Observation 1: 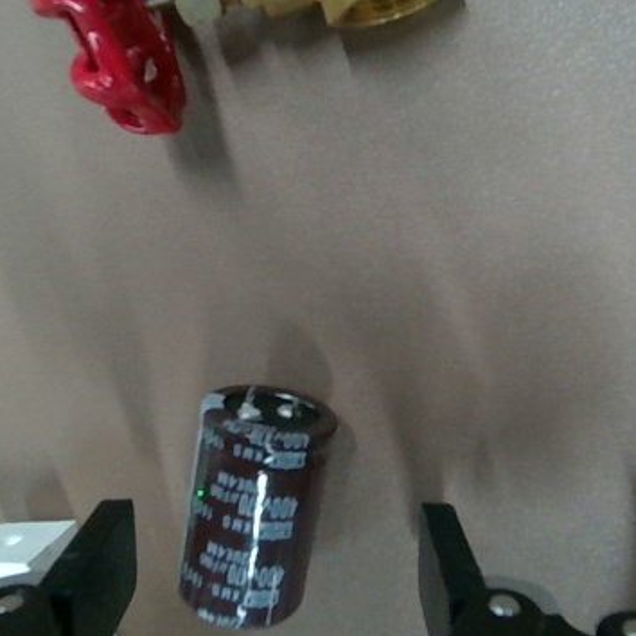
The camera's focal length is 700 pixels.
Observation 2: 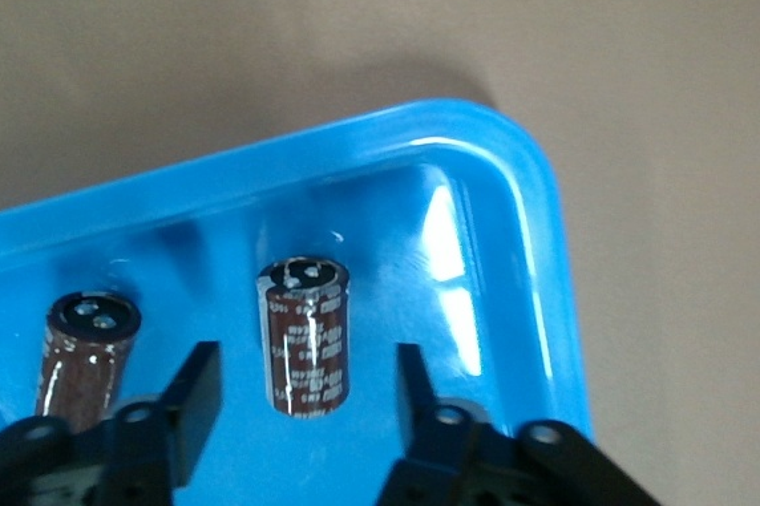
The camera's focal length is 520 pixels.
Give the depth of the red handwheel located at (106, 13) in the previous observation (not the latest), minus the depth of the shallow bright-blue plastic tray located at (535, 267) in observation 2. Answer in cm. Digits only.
-3.1
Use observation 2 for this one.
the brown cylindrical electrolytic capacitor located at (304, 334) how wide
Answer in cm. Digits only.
2.6
